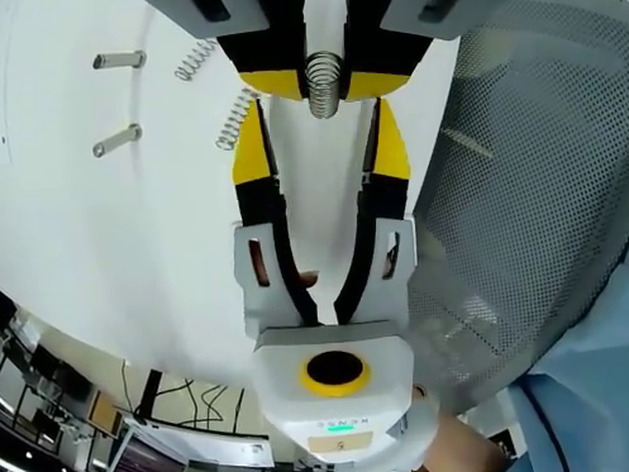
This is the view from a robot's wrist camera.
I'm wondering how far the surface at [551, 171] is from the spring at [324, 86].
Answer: 19.1 cm
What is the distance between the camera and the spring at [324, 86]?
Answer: 9.7 cm
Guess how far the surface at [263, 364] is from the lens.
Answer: 10.5 cm
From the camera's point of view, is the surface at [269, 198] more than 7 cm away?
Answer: Yes
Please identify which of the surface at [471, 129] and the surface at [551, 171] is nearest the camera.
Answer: The surface at [551, 171]
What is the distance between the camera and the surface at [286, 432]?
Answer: 8.2 cm
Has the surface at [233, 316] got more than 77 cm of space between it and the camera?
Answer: No
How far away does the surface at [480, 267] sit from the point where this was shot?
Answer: 23.2 cm
